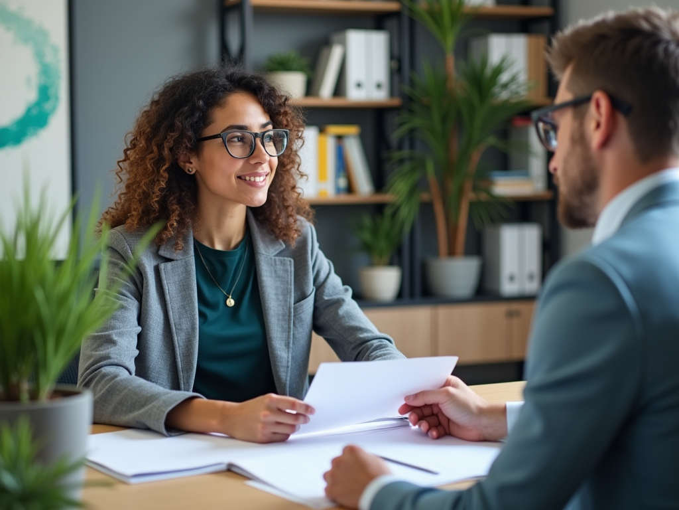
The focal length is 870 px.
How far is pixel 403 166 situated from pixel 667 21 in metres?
2.86

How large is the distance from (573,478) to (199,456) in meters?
0.62

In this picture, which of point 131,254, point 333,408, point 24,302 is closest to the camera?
point 24,302

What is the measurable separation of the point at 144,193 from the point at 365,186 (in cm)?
200

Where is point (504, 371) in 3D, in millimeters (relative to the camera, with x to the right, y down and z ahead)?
(850, 600, 4484)

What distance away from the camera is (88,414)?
1030 millimetres

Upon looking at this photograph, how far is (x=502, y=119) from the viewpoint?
13.3 feet

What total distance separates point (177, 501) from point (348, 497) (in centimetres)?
23

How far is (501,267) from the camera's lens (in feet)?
13.7

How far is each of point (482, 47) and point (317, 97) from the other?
886 millimetres

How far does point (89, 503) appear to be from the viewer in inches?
44.0

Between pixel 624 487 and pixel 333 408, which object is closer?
pixel 624 487

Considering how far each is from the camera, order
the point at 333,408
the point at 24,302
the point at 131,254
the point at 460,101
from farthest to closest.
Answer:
the point at 460,101
the point at 131,254
the point at 333,408
the point at 24,302

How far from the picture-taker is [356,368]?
1377 mm

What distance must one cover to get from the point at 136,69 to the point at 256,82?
5.82 feet

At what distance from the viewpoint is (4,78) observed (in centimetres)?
341

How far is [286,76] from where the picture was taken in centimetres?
371

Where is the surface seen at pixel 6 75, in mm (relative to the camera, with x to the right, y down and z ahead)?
(-1304, -704, 3410)

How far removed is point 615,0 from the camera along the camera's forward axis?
4.08 metres

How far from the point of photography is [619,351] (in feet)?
2.96

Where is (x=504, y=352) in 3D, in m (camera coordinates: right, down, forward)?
(0.78, 0.46, 4.13)

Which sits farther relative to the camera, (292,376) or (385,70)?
(385,70)
